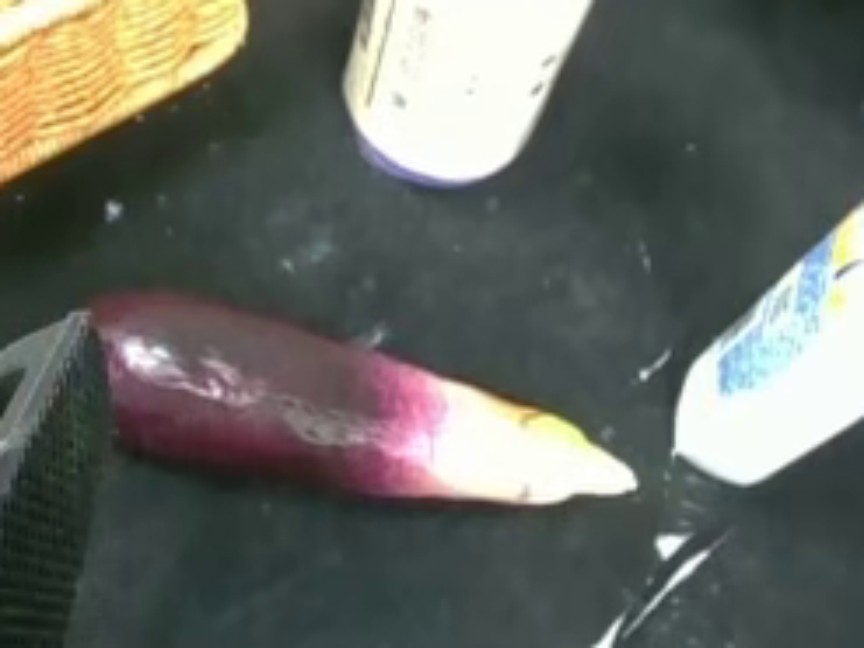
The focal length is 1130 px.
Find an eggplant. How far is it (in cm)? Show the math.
Position in the image: (257, 397)
Edge pixels: (345, 488), (369, 353)
Size in the image = √((369 - 345)² + (488 - 353)²) = 137 px
Actual size ≈ 3.8 cm
Depth = focal length · actual size / size in the image = 1130 · 3.8 / 137 = 31.3 cm
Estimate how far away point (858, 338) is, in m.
0.28
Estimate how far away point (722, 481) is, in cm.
36.6
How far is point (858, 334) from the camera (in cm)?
27.7
